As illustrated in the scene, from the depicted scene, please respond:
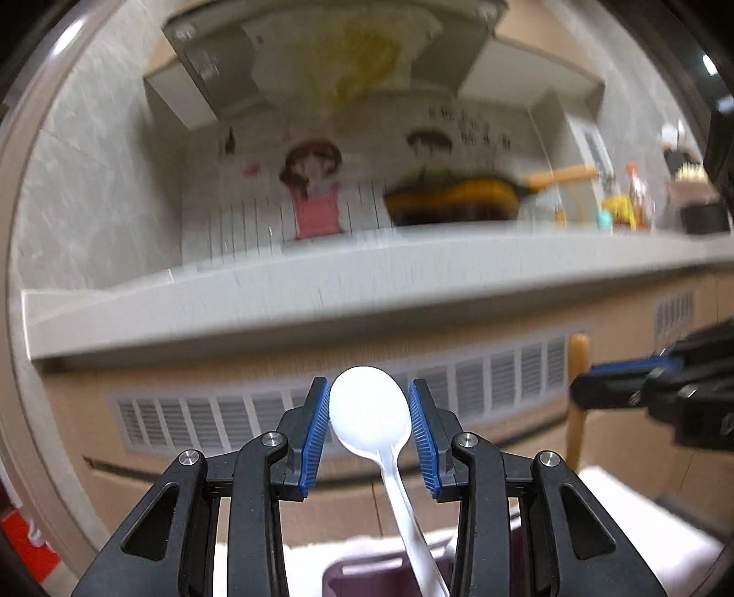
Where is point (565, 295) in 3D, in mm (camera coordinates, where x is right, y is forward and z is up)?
(219, 258, 18)

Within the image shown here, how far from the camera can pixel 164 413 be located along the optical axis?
0.223 m

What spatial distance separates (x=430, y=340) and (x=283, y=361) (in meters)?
0.130

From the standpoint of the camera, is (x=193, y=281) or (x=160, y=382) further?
(x=160, y=382)

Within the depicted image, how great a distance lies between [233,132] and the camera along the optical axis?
0.755 metres

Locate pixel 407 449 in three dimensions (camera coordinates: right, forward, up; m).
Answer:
(0.037, 0.246, -0.133)

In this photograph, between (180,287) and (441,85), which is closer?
(180,287)

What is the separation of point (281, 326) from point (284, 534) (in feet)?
0.805

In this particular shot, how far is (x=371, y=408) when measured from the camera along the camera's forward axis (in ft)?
0.388

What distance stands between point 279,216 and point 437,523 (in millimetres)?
824

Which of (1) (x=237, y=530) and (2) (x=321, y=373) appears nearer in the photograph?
(1) (x=237, y=530)

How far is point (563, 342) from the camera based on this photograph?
0.848ft

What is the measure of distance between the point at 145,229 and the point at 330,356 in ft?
2.261

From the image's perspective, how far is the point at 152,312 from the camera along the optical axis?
19.7 centimetres

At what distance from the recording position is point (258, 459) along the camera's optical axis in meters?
0.064

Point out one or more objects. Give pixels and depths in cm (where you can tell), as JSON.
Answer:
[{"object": "wooden utensil", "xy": [579, 368], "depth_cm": 10.5}, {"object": "dark purple holder", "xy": [367, 574]}, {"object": "grey counter ledge", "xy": [367, 285], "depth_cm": 21.4}, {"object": "white cloth", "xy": [642, 528]}, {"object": "white plastic spoon", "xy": [370, 407], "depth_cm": 11.9}]

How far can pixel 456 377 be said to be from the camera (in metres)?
0.247

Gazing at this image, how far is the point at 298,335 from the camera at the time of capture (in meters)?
0.234
